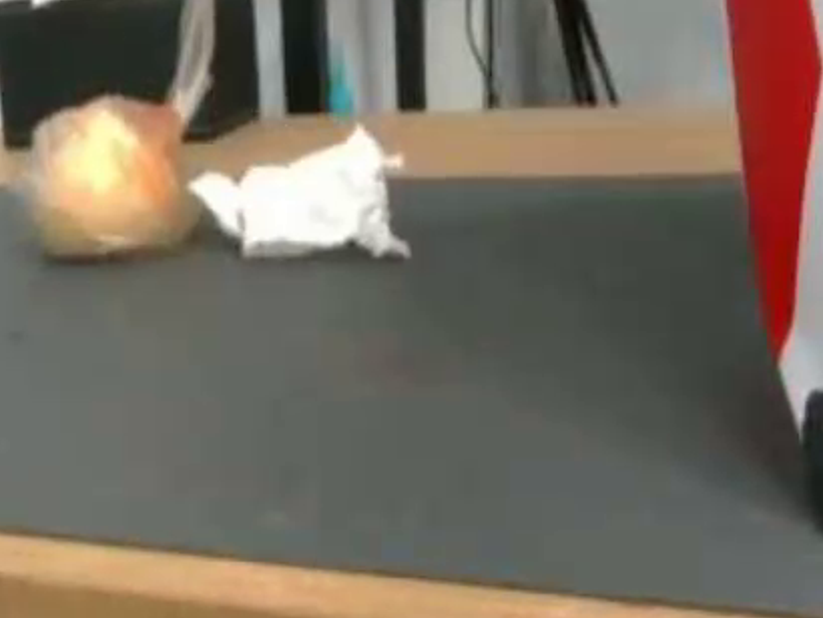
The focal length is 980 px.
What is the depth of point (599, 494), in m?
0.270
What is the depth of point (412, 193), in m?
0.585
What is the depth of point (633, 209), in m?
0.519
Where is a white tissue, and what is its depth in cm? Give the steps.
Location: (320, 203)
Endpoints: (193, 191), (386, 191)
Apparent size = 386 - 193 = 193 px
Real size ≈ 9.9 cm
Distance = focal length × real size / apparent size = 980 × 9.9 / 193 = 50.3 cm
